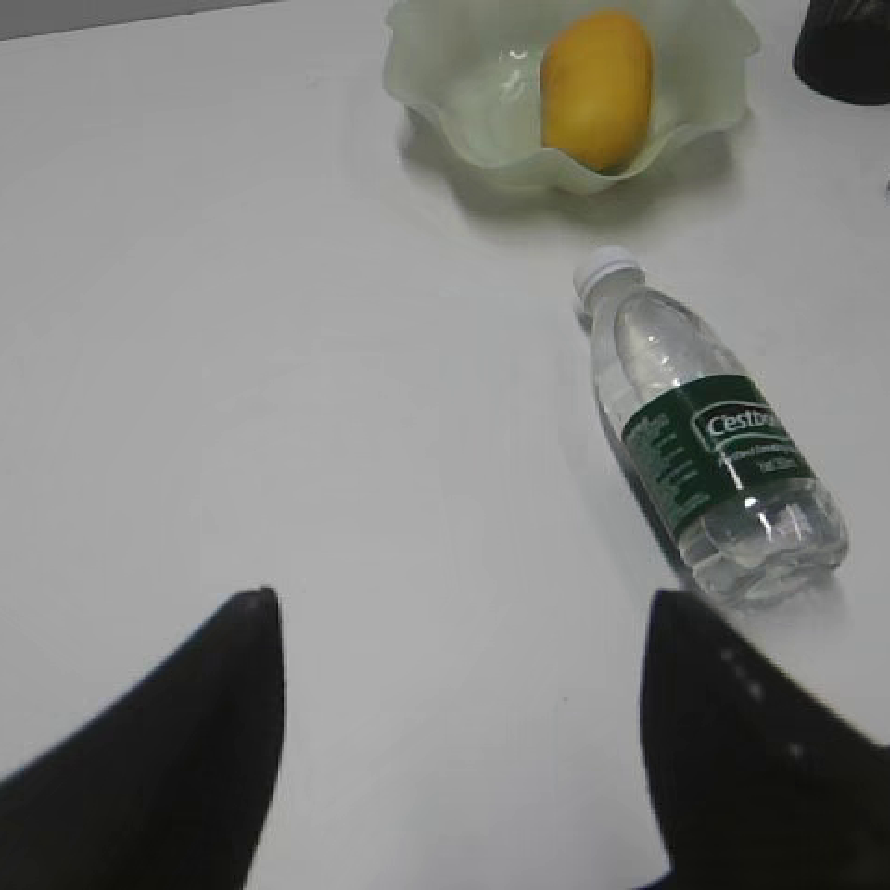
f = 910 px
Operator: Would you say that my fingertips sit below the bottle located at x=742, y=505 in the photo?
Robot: Yes.
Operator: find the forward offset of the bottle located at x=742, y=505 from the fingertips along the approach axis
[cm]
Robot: 20.4 centimetres.
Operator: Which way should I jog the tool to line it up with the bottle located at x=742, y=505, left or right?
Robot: Right.
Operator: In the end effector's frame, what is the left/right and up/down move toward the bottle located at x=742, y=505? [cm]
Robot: 10.8 centimetres to the right and 7.7 centimetres down.
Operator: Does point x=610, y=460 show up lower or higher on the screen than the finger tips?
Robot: Higher.
